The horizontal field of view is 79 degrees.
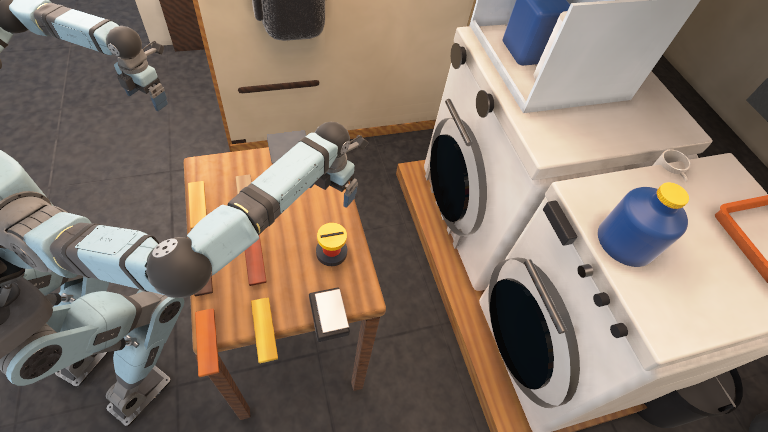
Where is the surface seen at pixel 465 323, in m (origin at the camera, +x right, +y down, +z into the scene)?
(0.380, 0.501, 2.166)

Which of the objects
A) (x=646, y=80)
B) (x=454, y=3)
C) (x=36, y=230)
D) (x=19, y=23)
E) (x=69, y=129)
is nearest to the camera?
(x=36, y=230)

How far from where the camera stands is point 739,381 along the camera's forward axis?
189.8cm

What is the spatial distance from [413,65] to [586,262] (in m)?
1.591

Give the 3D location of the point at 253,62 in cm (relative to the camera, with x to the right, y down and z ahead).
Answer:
(-63.7, -74.9, 226.6)

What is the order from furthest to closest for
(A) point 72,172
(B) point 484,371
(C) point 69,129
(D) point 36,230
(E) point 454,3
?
1. (C) point 69,129
2. (A) point 72,172
3. (E) point 454,3
4. (B) point 484,371
5. (D) point 36,230

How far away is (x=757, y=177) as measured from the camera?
3.059 meters

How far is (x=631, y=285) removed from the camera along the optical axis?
127.0 centimetres

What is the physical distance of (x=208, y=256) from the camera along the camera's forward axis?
0.782m

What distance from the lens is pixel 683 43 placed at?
3.569 metres

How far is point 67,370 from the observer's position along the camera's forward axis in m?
1.912

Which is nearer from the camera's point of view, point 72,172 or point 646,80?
point 646,80

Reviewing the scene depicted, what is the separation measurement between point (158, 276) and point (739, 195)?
1703 millimetres

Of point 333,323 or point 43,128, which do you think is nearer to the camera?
point 333,323

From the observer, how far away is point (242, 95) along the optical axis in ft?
7.901

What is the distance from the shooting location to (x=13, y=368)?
117.8 centimetres

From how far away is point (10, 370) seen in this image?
1180 mm

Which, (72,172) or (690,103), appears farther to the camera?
(690,103)

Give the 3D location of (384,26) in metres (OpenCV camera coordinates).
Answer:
(0.002, -0.937, 2.298)

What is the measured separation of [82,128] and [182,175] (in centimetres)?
70.5

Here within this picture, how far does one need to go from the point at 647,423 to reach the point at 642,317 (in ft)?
3.933

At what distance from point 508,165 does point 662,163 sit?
0.499m

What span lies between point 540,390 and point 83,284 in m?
1.762
